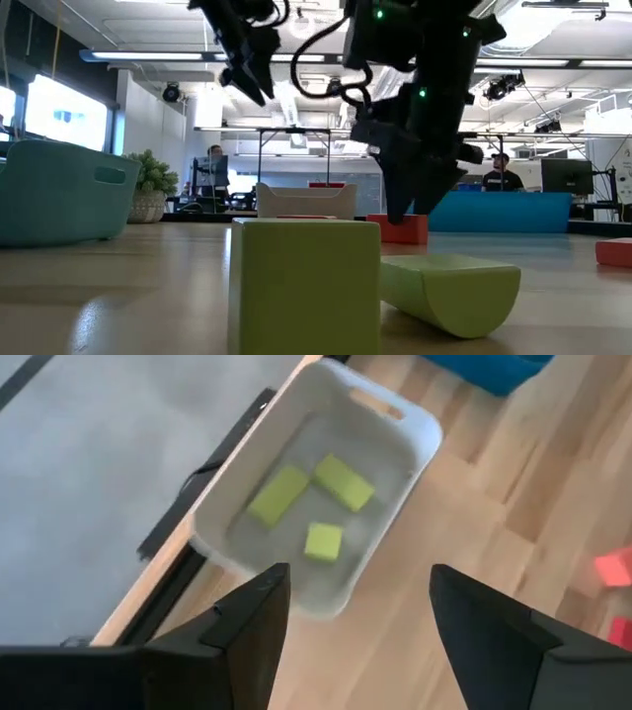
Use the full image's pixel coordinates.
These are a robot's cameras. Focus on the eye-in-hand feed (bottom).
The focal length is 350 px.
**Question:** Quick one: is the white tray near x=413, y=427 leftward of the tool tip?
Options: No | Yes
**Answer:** No

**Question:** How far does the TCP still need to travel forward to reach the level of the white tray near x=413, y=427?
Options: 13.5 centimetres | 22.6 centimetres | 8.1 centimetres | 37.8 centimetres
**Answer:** 22.6 centimetres

